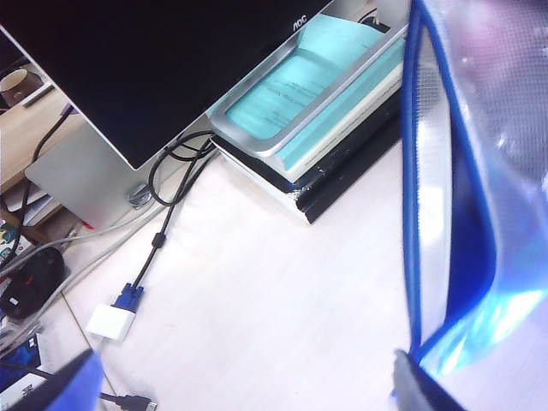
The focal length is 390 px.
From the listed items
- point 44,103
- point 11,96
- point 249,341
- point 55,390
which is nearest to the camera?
point 55,390

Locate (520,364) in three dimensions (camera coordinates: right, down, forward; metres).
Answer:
(0.229, 0.151, 0.374)

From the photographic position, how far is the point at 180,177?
66.3 cm

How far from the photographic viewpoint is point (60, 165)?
54.6cm

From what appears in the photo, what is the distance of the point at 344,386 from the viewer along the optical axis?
0.409 metres

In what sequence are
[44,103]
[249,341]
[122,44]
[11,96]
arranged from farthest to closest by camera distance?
[11,96] > [44,103] > [249,341] > [122,44]

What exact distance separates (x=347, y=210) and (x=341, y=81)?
0.571 ft

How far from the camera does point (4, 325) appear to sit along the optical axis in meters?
0.566

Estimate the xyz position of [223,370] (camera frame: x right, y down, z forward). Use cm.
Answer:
(-6.8, 19.2, 45.7)

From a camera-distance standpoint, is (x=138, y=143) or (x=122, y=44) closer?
(x=122, y=44)

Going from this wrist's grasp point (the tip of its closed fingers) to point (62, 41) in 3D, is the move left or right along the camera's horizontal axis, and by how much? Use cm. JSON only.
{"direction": "left", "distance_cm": 16.8}

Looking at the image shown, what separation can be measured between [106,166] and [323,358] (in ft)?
1.376

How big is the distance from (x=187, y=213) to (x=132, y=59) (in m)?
0.294

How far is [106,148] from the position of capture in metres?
0.578

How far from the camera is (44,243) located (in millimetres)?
642

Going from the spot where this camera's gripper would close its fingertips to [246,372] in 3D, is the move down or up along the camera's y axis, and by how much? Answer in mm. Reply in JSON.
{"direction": "down", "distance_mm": 152}

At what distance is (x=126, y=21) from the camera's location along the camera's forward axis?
34.2cm

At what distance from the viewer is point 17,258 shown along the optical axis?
60.3 centimetres

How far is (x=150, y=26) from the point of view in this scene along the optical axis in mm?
358

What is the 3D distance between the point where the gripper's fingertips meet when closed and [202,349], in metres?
0.418

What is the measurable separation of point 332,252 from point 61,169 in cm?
39.4

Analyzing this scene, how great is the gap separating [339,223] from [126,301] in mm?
312

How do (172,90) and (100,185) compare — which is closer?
(172,90)

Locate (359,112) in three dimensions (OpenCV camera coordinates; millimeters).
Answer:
(108, -130, 537)

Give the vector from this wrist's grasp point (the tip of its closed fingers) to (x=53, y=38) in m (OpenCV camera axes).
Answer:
(-0.173, -0.172, 0.217)

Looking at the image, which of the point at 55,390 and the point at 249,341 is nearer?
the point at 55,390

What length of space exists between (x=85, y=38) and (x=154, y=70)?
0.069m
